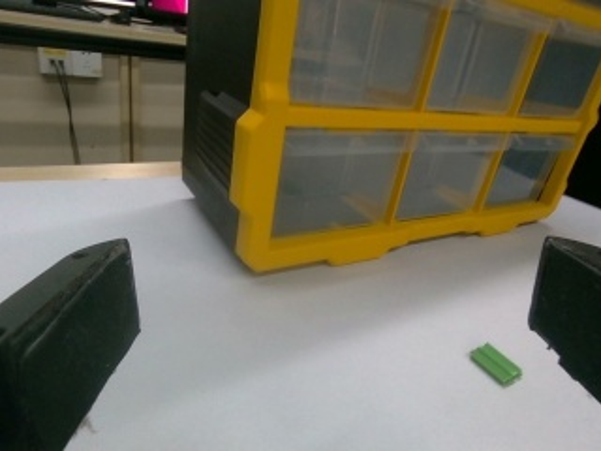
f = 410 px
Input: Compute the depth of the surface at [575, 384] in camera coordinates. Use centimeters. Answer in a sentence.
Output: That's 24.7 cm.
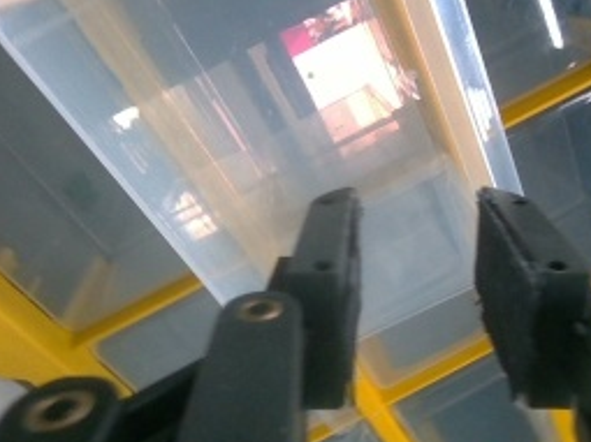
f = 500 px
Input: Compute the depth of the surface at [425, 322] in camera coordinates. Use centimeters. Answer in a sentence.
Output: That's 25.3 cm.
